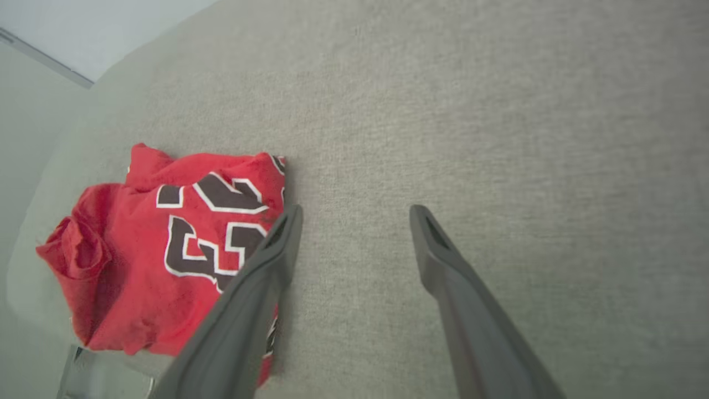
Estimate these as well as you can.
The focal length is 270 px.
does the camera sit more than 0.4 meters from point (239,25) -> No
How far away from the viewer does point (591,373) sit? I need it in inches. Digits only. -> 4.2
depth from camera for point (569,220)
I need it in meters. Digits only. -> 0.123
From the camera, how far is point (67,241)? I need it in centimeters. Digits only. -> 19.7
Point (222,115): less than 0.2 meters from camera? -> No
